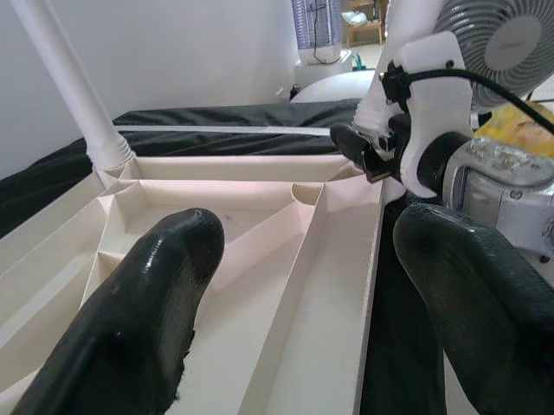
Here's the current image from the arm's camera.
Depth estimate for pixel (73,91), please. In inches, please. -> I'd say 14in.
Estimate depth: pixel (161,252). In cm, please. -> It's about 7cm away.
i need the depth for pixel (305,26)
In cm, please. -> Maybe 138cm.
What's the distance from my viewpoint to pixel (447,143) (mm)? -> Close to 247mm.
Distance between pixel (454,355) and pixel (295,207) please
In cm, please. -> They're about 23cm apart.
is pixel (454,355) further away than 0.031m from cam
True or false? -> true
